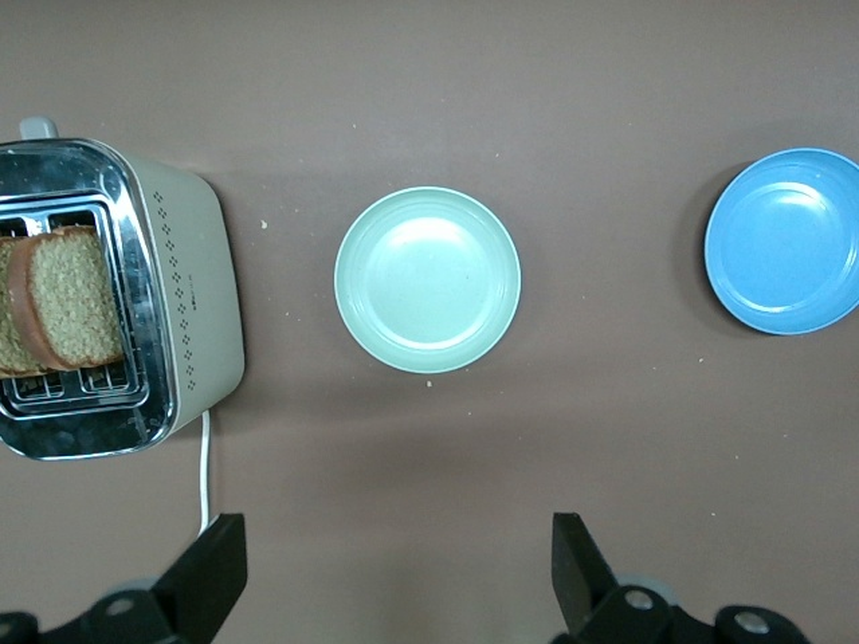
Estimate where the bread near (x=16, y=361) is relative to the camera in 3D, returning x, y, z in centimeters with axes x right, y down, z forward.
-31.7, 2.6, 39.2

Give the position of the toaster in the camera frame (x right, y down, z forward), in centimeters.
-22.1, -8.8, 41.2

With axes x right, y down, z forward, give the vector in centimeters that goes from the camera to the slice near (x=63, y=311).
-27.0, -1.2, 37.6

